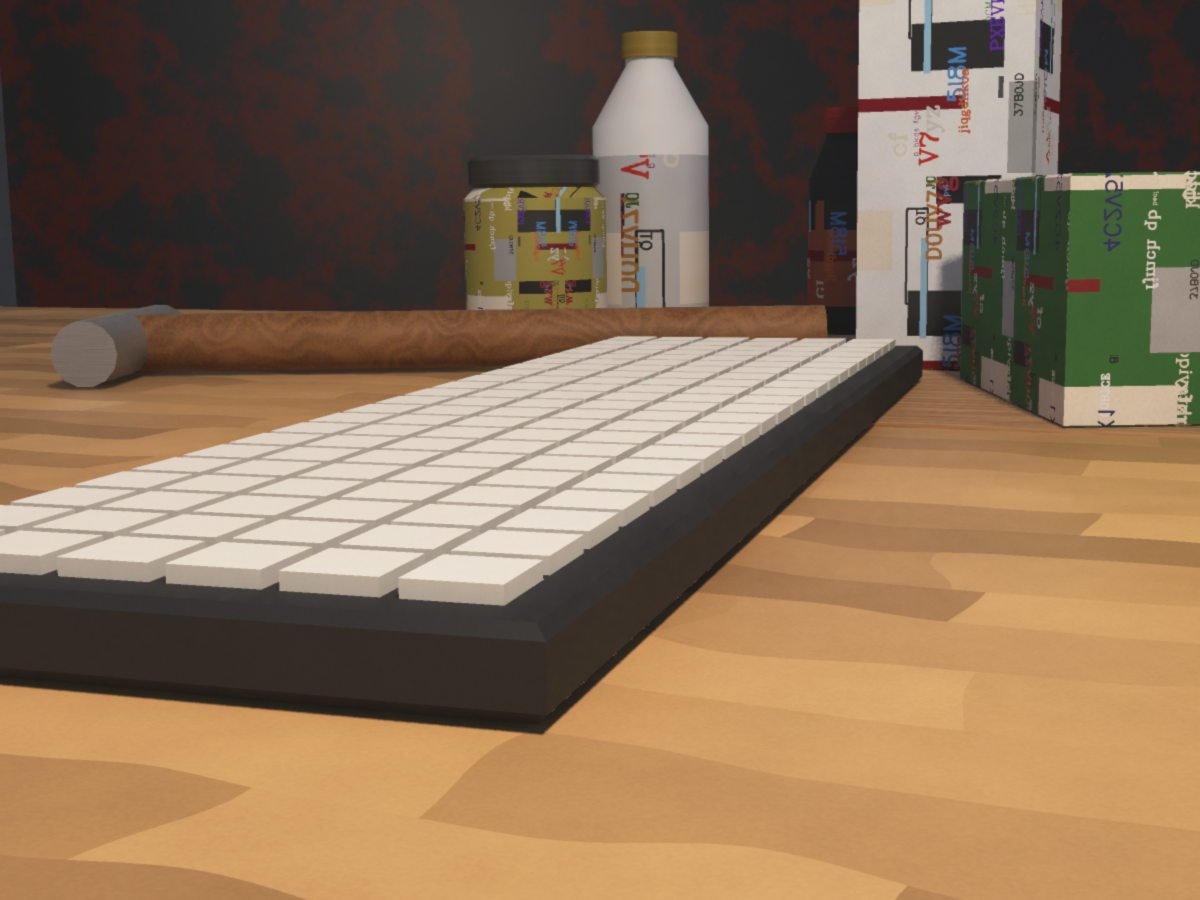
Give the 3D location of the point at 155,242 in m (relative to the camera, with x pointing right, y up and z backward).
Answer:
(-0.851, 0.397, -3.049)

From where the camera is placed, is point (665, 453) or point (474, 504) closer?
point (474, 504)

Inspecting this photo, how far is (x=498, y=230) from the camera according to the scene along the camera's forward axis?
2.462 ft

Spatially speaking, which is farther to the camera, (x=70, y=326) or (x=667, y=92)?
(x=667, y=92)

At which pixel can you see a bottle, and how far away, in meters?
(654, 180), 0.835 meters

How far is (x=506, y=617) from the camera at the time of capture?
215 millimetres

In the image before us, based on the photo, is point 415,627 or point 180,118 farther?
point 180,118

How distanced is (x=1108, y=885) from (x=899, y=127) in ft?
1.712

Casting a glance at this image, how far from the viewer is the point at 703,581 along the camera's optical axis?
29.9cm

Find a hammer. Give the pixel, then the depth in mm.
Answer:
[388, 337], 681 mm

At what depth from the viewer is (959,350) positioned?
653 mm

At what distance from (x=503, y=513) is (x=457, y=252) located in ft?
9.451

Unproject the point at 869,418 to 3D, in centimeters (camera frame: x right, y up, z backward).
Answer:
(8.2, 1.0, -48.6)

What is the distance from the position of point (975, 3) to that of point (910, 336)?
13.5cm

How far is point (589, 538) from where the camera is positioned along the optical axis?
10.11 inches

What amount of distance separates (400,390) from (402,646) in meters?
0.415

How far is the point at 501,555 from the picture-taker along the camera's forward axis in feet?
0.791

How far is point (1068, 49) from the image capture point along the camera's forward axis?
3.186 metres

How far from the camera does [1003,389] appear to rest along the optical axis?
555 millimetres
